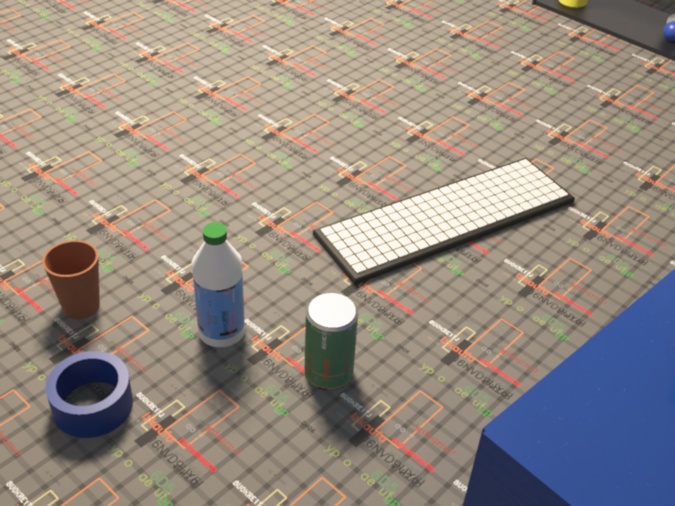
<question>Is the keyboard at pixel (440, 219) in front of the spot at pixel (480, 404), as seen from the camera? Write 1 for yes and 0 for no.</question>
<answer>0</answer>
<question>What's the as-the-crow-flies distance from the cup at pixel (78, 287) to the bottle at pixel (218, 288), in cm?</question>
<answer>20.4</answer>
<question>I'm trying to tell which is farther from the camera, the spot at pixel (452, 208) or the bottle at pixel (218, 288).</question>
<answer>spot at pixel (452, 208)</answer>
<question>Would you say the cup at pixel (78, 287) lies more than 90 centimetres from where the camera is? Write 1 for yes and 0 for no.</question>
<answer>1</answer>
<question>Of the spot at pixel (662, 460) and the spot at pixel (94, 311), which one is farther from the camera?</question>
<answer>spot at pixel (94, 311)</answer>
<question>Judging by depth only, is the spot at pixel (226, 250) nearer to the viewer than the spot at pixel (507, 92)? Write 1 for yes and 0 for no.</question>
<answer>1</answer>
